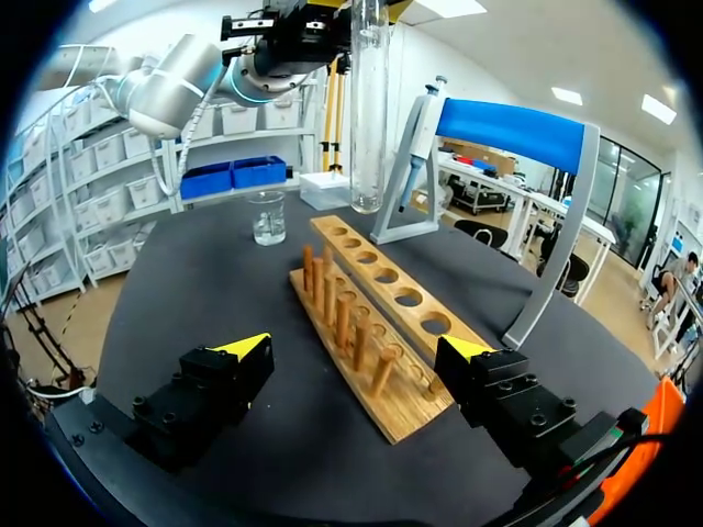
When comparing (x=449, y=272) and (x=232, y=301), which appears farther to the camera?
(x=449, y=272)

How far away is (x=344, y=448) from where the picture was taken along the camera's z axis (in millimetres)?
133

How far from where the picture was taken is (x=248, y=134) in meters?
1.36

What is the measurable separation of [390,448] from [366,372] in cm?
7.3

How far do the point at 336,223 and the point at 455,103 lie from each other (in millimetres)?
253

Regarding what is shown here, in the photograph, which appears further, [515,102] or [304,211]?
[515,102]

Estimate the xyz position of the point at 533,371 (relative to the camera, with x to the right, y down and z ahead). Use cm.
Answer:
(20.2, 13.1, 18.1)

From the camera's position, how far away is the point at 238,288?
289 mm

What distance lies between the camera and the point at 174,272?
0.982 ft

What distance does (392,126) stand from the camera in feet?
8.26

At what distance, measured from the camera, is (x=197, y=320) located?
0.749 feet

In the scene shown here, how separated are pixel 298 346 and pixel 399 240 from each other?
281mm

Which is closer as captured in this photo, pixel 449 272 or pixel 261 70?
pixel 261 70

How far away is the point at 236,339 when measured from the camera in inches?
8.47

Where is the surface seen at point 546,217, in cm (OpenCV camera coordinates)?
(334.3, -67.4, 301.2)

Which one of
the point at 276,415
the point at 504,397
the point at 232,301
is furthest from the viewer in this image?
the point at 232,301

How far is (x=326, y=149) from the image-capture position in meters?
1.61

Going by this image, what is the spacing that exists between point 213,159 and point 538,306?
7.818 ft

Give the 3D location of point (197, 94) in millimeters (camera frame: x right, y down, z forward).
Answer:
(-217, -220, 200)

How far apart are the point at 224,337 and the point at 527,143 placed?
0.41m

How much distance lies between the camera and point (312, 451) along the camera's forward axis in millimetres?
128

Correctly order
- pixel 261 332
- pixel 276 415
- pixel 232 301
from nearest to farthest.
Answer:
pixel 276 415 → pixel 261 332 → pixel 232 301

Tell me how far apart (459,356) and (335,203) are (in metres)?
0.51
